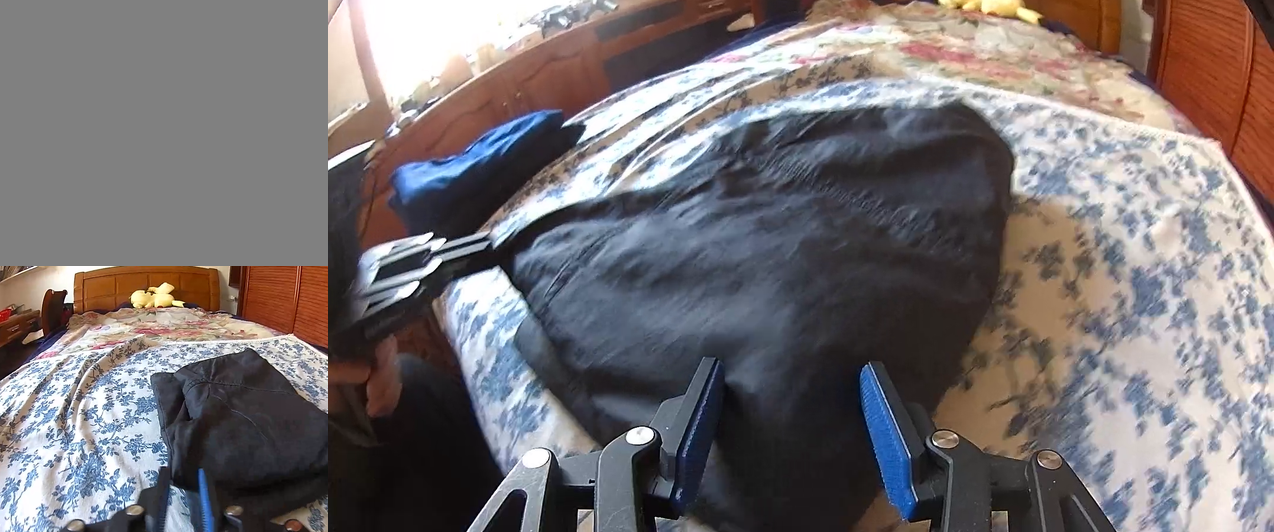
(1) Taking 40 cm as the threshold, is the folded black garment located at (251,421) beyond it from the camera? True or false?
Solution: false
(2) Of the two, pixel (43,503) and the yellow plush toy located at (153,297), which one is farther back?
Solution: yellow plush toy located at (153,297)
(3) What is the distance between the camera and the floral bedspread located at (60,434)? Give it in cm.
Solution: 30
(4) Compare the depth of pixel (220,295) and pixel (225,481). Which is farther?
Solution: pixel (220,295)
